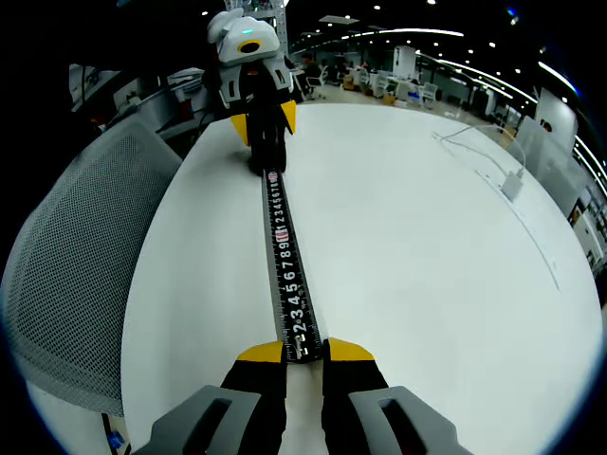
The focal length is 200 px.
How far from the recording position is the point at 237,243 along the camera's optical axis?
18.0cm

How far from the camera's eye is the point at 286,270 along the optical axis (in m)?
0.155

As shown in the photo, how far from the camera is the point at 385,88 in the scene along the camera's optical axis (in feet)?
9.643

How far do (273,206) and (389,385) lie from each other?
189mm

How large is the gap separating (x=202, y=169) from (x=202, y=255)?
0.180m

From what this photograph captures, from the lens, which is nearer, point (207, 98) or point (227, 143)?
point (227, 143)

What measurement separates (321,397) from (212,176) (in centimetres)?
28.9

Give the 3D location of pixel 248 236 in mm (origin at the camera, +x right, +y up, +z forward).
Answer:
(-54, 5, 184)

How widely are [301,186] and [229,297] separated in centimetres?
14.6

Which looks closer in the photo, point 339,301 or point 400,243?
point 339,301

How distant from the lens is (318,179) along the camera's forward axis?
0.233 metres

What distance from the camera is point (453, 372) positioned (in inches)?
3.78

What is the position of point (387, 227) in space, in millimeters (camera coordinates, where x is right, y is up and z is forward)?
(79, 14, 183)

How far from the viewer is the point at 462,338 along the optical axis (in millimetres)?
111

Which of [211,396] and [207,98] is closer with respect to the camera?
[211,396]

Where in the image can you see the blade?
[282,247]

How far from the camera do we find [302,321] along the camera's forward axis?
4.99 inches

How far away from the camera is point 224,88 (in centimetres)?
20.1
